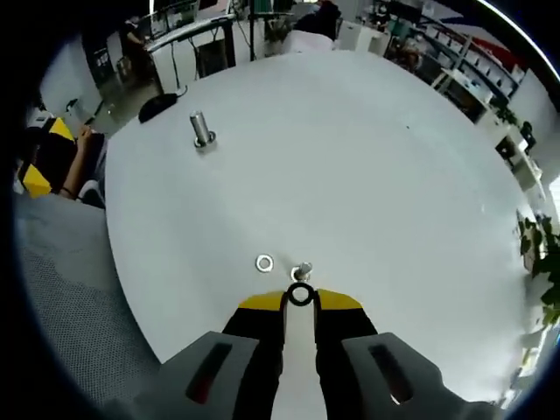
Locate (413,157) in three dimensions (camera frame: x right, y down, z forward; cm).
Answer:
(22.4, -9.9, 28.5)

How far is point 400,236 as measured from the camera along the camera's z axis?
8.40 inches

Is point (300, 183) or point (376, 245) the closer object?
point (376, 245)

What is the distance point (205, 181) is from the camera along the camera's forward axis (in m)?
0.230

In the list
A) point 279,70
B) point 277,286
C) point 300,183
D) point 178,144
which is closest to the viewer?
point 277,286

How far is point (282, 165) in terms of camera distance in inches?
9.78

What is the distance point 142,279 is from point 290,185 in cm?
23.3

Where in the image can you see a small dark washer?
[300, 296]

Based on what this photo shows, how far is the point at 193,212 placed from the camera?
210 mm

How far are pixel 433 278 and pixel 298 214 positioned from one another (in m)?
0.208

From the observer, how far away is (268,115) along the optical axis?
0.983ft

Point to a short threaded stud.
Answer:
(303, 271)

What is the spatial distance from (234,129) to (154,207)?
178 millimetres

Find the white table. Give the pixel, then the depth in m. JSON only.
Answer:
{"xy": [376, 175], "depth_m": 0.254}

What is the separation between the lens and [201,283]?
6.84 inches

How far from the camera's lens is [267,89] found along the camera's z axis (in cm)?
34.6

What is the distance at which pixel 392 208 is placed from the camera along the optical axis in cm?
23.1

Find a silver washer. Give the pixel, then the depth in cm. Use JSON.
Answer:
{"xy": [264, 262], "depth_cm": 19.0}

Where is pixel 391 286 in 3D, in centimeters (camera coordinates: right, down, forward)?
(11.5, 9.0, 18.4)

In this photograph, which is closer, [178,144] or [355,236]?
[355,236]

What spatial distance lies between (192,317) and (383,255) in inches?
9.14

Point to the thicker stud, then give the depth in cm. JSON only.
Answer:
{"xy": [202, 129], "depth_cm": 22.2}
